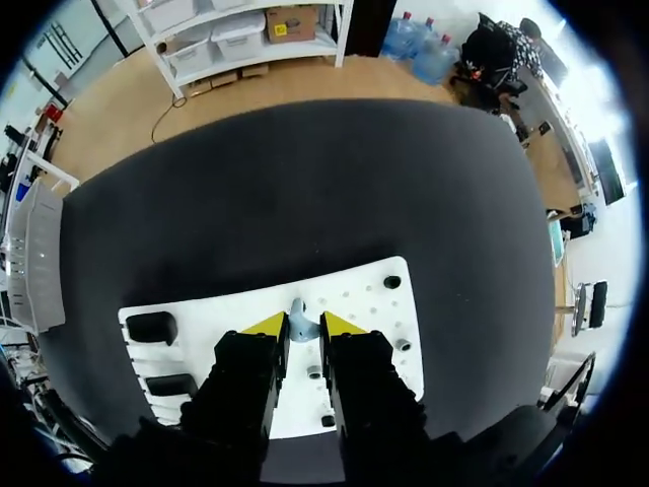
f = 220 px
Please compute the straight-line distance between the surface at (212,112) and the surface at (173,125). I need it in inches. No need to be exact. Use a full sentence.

A straight line from the surface at (212,112) to the surface at (173,125) would be 11 inches long.

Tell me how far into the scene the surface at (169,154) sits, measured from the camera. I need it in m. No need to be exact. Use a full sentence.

The distance between the lens and the surface at (169,154) is 0.19 meters.

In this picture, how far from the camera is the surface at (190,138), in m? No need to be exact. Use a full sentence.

The z-distance from the camera to the surface at (190,138) is 0.20 meters.

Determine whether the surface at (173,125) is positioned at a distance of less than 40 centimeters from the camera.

Nope

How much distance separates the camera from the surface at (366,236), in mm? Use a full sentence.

Measured from the camera, the surface at (366,236) is 185 millimeters away.

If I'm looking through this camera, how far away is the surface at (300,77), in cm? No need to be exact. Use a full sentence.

The distance from the camera to the surface at (300,77) is 112 centimeters.

